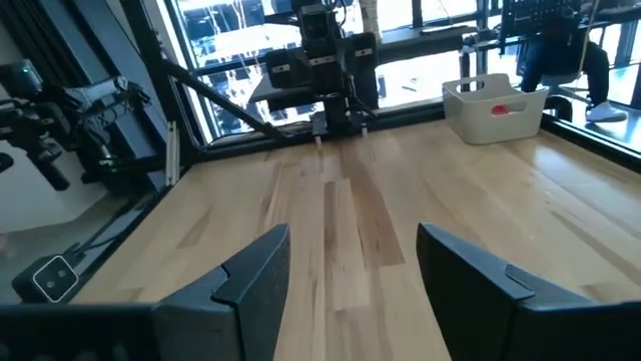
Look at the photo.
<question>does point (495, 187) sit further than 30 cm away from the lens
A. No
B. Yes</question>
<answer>B. Yes</answer>
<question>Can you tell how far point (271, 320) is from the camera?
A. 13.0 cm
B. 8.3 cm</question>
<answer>B. 8.3 cm</answer>
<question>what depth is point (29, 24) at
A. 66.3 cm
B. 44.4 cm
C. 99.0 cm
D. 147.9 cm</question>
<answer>D. 147.9 cm</answer>
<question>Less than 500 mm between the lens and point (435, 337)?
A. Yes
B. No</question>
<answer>A. Yes</answer>
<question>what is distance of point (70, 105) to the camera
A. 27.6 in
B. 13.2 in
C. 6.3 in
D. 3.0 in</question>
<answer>A. 27.6 in</answer>
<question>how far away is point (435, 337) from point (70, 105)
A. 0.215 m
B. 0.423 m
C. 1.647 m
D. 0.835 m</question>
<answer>D. 0.835 m</answer>
